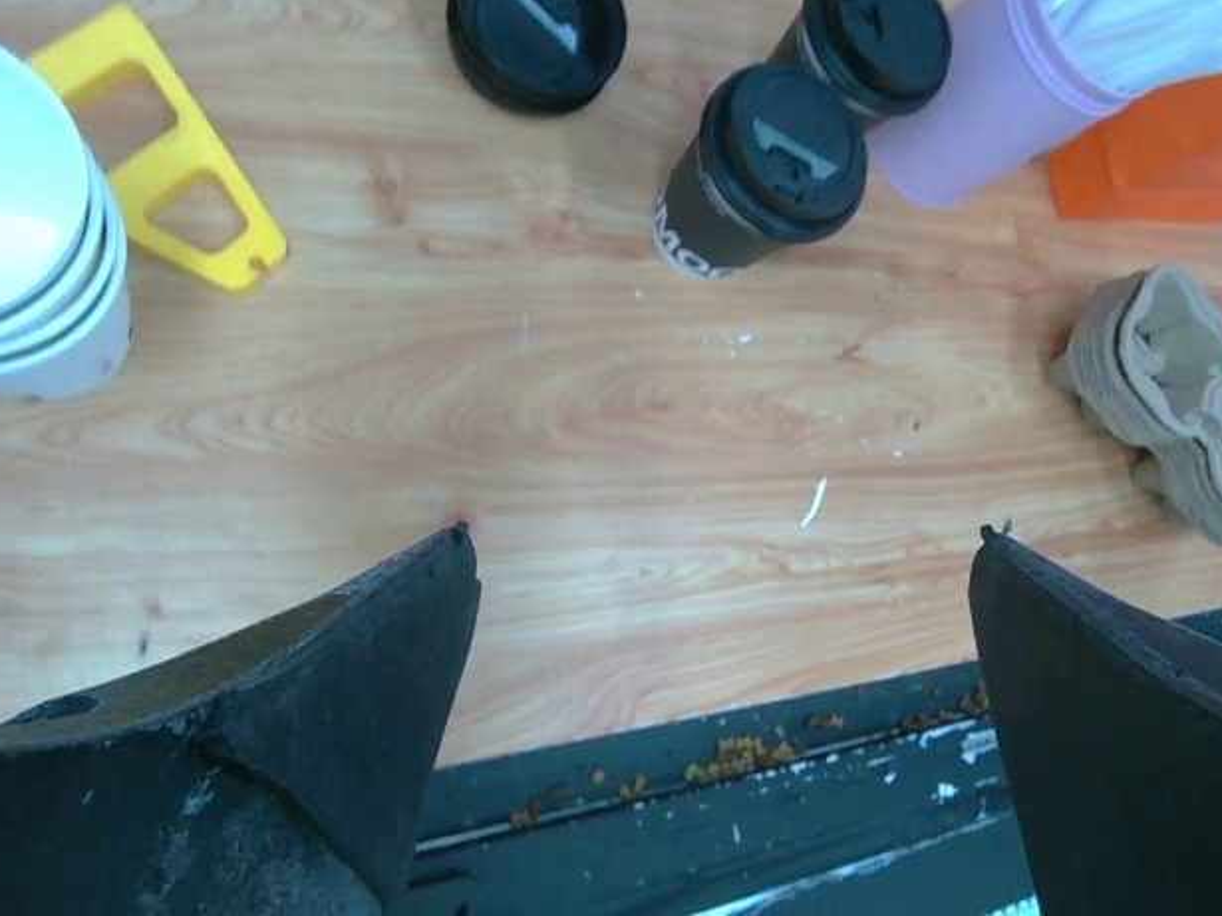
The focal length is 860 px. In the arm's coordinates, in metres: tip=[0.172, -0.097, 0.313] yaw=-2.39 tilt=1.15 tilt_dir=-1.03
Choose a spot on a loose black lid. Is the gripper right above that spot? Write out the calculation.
Loose black lid: pixel (535, 32)
Spot straight below the gripper: (456, 599)
Offset right in the image ≈ 0.011 m
Offset up in the image ≈ 0.296 m
Image right, in the arm's axes = (cos(yaw), sin(yaw)) = (cos(-2.39), sin(-2.39)) = (-0.731, -0.683)
Image up, in the arm's axes = (-sin(yaw), cos(yaw)) = (0.683, -0.731)
Move = offset right × image right + offset up × image up = 0.011 × (-0.731, -0.683) + 0.296 × (0.683, -0.731) = (0.194, -0.224) m
Goal = tip + move = (0.172, -0.097) + (0.194, -0.224) = (0.366, -0.321) m
Length of the move = √(0.194² + (-0.224)²) = 0.296 m
Lined up (within 0.02 m)? 0.296 ≥ 0.02, so no
